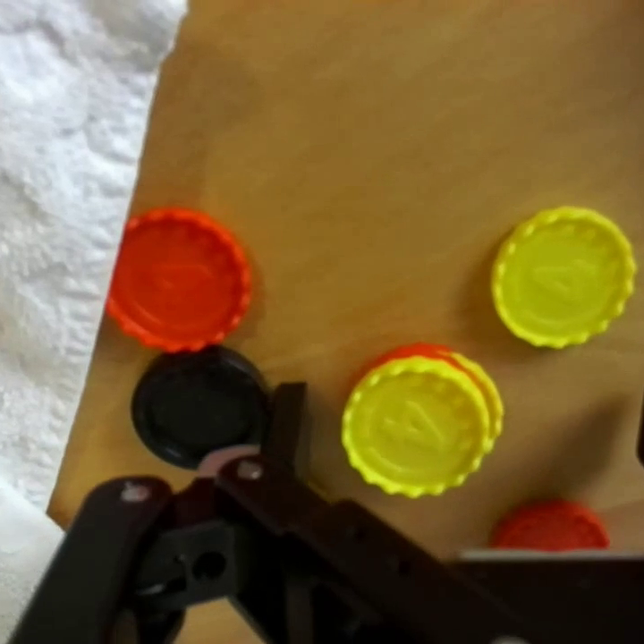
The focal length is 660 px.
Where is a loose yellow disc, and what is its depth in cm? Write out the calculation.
Pixel: (563, 278)
Edges: (509, 330), (615, 224)
Size in the image = √((615 - 509)² + (330 - 224)²) = 150 px
Physical size ≈ 3.2 cm
Depth = focal length · physical size / size in the image = 660 · 3.2 / 150 = 14.1 cm
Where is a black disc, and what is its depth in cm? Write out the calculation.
Pixel: (201, 407)
Edges: (134, 428), (263, 378)
Size in the image = √((263 - 134)² + (428 - 378)²) = 138 px
Physical size ≈ 3.2 cm
Depth = focal length · physical size / size in the image = 660 · 3.2 / 138 = 15.3 cm
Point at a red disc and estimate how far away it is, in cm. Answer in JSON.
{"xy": [178, 278], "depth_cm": 14.0}
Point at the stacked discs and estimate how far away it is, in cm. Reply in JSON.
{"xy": [416, 427], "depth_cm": 14.6}
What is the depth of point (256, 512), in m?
0.105
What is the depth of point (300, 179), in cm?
13.8
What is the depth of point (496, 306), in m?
0.148
